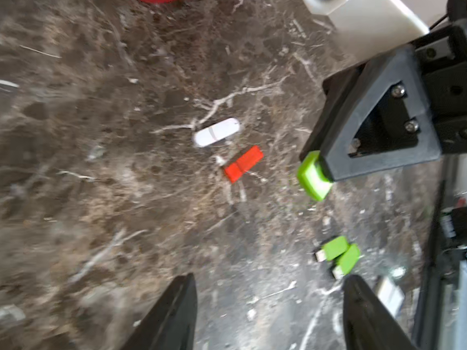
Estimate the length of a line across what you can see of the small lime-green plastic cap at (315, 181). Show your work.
True size ≈ 2.2 cm
Endpoints: (305, 157), (323, 199)
Size in the image = sqrt((323 - 305)^2 + (199 - 157)^2) = 46 px
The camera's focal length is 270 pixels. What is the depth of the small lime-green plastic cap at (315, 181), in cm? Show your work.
Depth = focal length * true size / size in the image = 270 * 2.2 / 46 = 12.9 cm
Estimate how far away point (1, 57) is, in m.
0.232
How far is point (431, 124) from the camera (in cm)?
16.3
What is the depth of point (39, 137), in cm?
22.7
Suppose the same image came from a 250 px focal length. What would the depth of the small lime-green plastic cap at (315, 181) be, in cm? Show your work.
Depth = focal length * true size / size in the image = 250 * 2.2 / 46 = 12.0 cm
